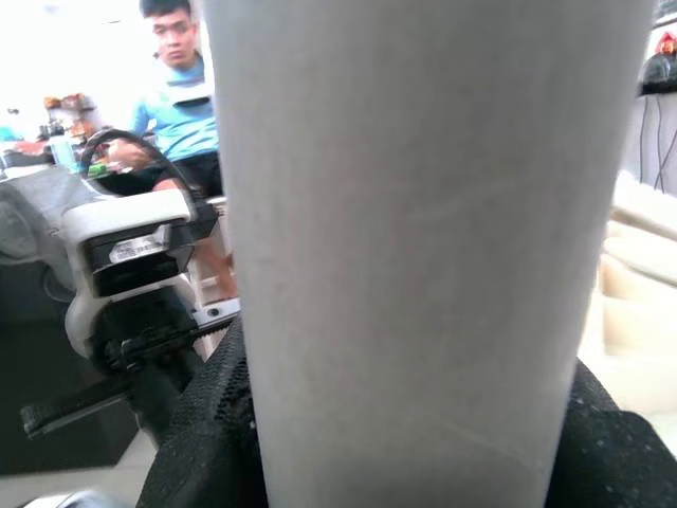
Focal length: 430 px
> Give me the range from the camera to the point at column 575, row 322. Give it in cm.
Approximately 6.0 cm.
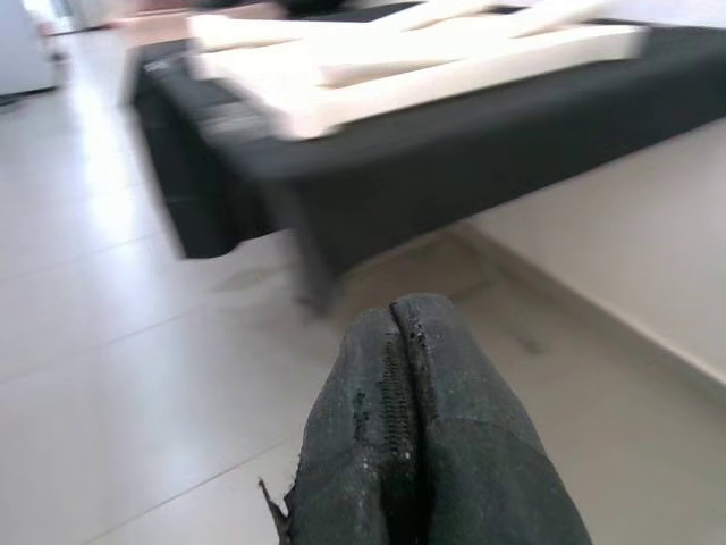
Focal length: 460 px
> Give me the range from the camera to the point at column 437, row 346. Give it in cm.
Approximately 7.4 cm.
